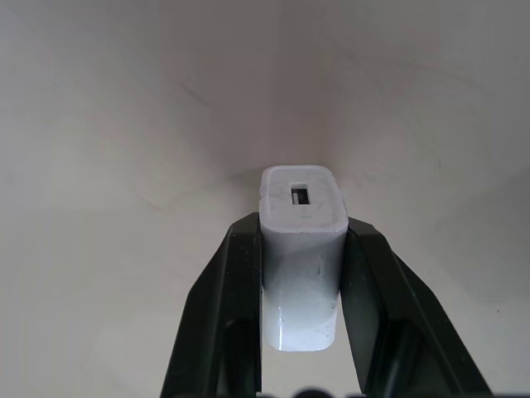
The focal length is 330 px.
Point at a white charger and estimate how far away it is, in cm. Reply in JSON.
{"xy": [302, 209], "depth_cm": 8.5}
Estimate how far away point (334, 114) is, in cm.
10.4
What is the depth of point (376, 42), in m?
0.092
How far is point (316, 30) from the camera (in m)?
0.091
